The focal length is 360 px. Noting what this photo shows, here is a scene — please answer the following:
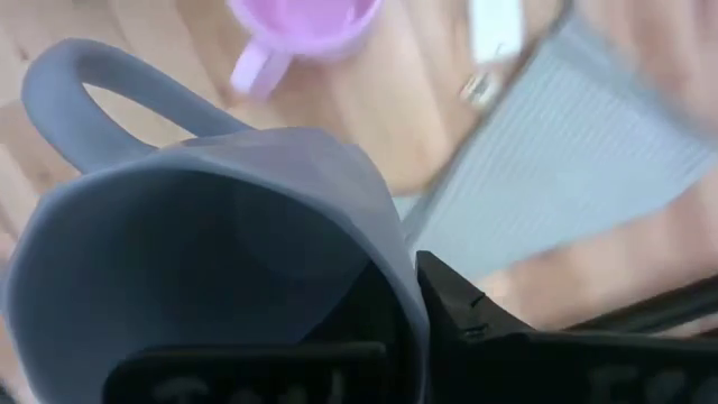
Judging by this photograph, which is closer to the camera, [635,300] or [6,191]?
[6,191]

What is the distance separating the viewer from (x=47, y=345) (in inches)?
2.97

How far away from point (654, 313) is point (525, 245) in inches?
5.71

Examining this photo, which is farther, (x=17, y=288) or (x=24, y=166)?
(x=24, y=166)

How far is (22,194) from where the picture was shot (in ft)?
0.983

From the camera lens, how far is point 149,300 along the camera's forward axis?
102 mm

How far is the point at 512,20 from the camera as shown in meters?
0.268

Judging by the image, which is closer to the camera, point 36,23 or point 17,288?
point 17,288

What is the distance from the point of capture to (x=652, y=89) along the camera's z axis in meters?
0.280

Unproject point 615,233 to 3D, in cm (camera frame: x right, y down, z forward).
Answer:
(21.9, 2.5, 30.9)

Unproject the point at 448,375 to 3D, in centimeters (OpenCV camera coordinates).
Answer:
(1.7, 3.3, 7.0)

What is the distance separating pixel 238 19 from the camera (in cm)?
26.7

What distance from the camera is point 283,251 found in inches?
5.79

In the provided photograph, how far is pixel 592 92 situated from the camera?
0.910ft

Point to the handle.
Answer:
[63, 103]

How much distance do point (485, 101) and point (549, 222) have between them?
4.34 inches

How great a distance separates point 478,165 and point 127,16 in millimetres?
286

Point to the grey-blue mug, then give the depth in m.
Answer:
(214, 247), 0.131 m

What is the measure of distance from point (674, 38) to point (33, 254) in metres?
0.387
